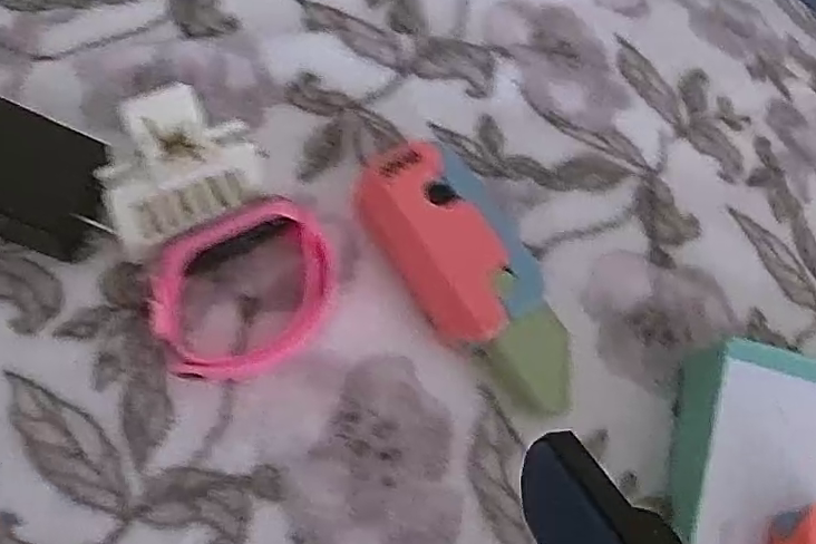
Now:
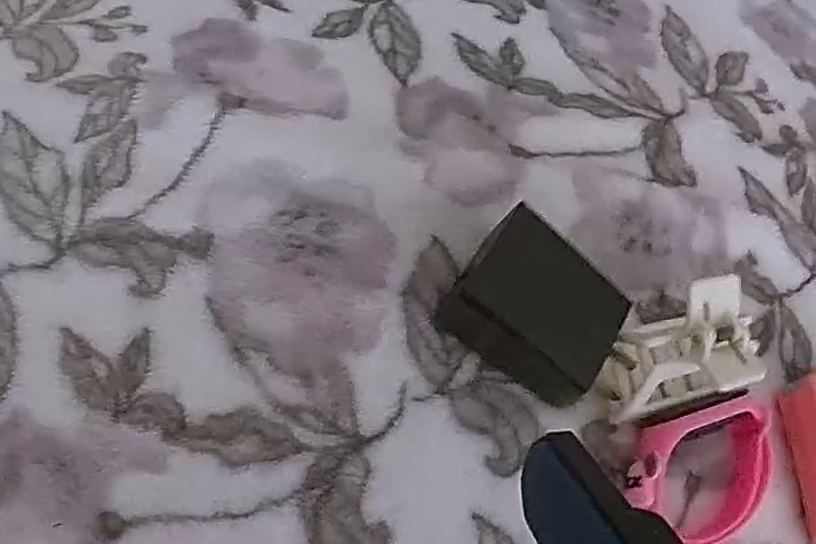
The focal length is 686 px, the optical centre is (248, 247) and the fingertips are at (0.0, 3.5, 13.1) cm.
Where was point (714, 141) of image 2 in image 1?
out of view
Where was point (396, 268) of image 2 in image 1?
out of view
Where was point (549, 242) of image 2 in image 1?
[24, 121]
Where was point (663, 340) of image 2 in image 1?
[125, 168]
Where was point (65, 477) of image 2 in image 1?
out of view
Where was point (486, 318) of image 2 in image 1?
out of view
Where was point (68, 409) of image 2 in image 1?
out of view
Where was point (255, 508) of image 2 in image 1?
out of view
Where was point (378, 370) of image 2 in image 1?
out of view
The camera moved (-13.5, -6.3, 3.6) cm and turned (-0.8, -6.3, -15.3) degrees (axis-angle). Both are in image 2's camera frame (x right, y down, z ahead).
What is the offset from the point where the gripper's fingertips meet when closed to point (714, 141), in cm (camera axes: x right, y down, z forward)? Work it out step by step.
In image 1: out of view, so can't triangulate
Estimated depth ~ 24.8 cm
Right of the camera ~ 20.4 cm
Down from the camera ~ -4.7 cm
Offset = (right, down, depth) - fingertips = (20.4, -4.7, 24.8) - (0.0, 3.5, 13.1) = (20.4, -8.2, 11.7) cm
Is that point where the fingertips would close? no
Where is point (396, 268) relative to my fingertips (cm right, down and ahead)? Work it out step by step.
In image 1: out of view, so can't triangulate
Estimated depth ~ 22.2 cm
Right of the camera = (x - centre x) * depth / focal length = (396 - 248) * 22.2 / 686 = 4.8 cm
Down from the camera = (y - centre y) * depth / focal length = (268 - 247) * 22.2 / 686 = 0.7 cm
Offset = (right, down, depth) - fingertips = (4.8, 0.7, 22.2) - (0.0, 3.5, 13.1) = (4.8, -2.8, 9.1) cm
Is that point where the fingertips would close? no
